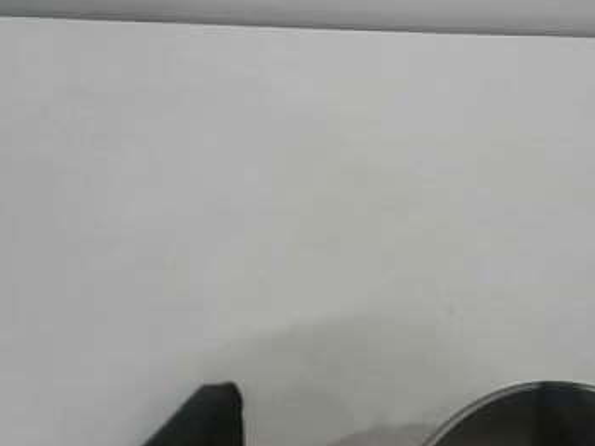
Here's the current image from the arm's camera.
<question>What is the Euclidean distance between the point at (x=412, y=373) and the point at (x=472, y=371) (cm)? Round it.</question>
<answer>3</answer>
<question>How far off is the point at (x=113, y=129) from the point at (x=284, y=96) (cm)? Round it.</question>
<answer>9</answer>
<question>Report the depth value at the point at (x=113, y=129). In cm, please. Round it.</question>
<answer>39</answer>
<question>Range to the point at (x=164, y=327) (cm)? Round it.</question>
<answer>36</answer>
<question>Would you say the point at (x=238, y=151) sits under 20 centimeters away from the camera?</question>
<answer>Nope.</answer>
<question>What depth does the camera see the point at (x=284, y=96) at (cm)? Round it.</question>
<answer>45</answer>
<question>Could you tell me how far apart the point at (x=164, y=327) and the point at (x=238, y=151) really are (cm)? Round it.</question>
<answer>10</answer>
